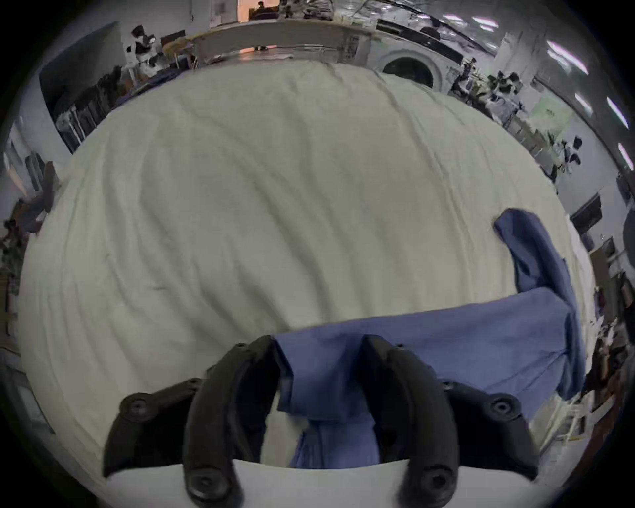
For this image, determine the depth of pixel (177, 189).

About 12.9 cm.

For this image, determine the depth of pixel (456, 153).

About 20.9 cm.

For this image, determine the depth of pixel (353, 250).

About 12.8 cm.

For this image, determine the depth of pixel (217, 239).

About 11.7 cm.

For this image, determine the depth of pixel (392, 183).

About 15.8 cm.

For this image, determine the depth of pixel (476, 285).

About 12.9 cm.

